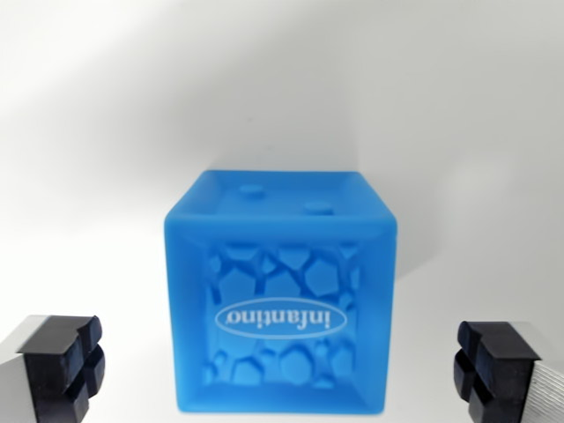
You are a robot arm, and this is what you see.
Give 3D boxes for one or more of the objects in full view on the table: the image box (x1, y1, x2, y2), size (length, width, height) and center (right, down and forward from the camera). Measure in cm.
blue rubber toy block: [165, 171, 397, 414], [5.3, 5.3, 5.2], [0.0, 1.8, 13.3] cm

